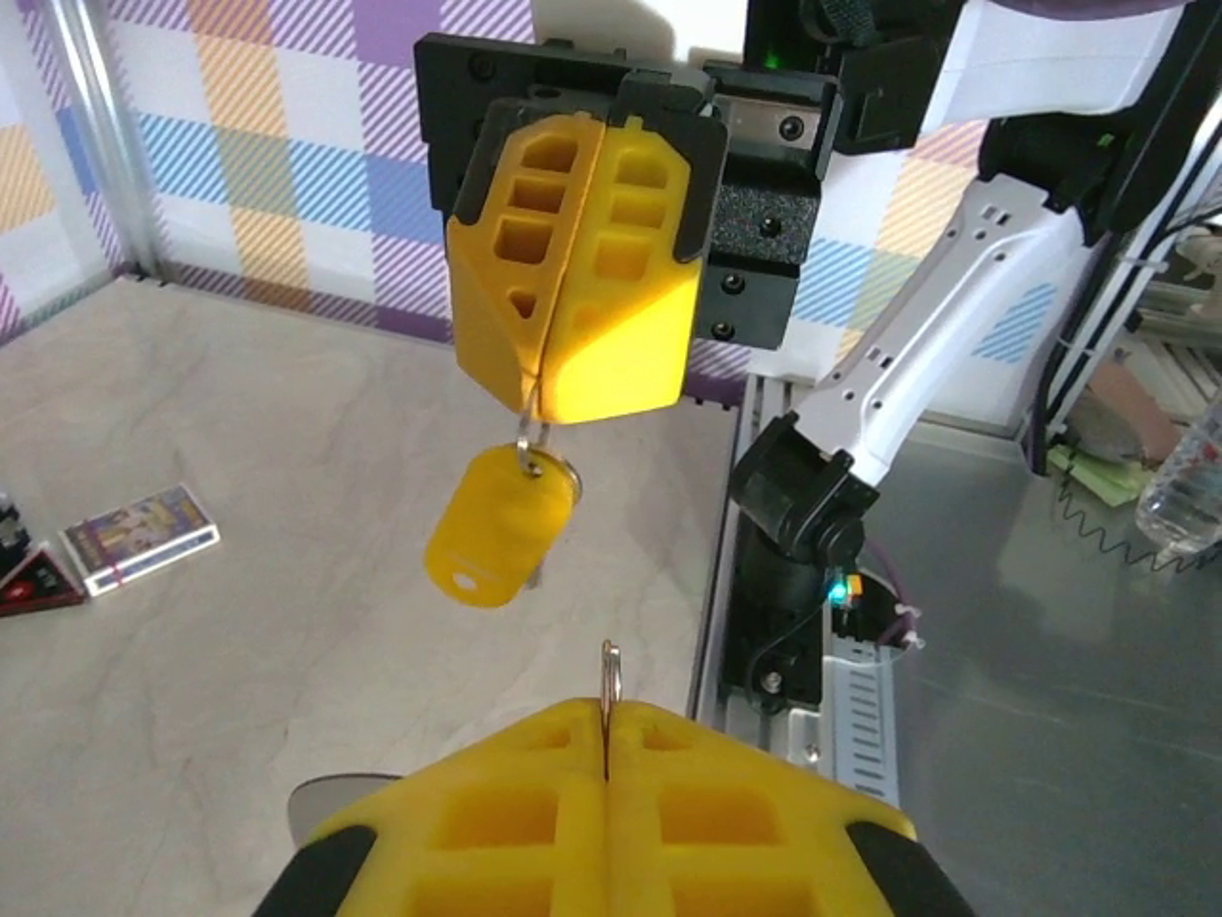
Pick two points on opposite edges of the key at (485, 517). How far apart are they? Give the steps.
Physical size ≈ 2.1 cm
Opposite edges: (452, 500), (548, 551)
Size in pixels = √((548 − 452)² + (551 − 500)²) = 109 px
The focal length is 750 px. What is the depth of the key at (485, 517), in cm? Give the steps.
Distance from the camera = focal length × physical size / size in pixels = 750 × 2.1 / 109 = 14.4 cm
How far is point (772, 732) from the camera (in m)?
0.491
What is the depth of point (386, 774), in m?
0.442
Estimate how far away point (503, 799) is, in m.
0.072
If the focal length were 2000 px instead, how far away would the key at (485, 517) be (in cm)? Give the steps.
Distance from the camera = focal length × physical size / size in pixels = 2000 × 2.1 / 109 = 38.5 cm
